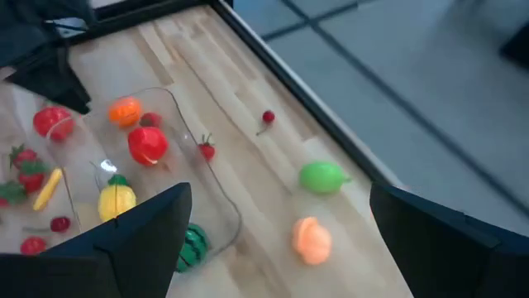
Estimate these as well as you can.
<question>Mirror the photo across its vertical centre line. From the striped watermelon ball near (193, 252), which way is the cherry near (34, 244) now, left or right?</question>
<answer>right</answer>
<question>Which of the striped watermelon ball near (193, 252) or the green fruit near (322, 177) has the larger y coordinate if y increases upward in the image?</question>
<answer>the green fruit</answer>
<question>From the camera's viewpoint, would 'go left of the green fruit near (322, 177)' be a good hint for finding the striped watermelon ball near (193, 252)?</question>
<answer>yes</answer>
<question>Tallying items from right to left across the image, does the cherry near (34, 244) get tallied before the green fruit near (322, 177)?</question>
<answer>no</answer>
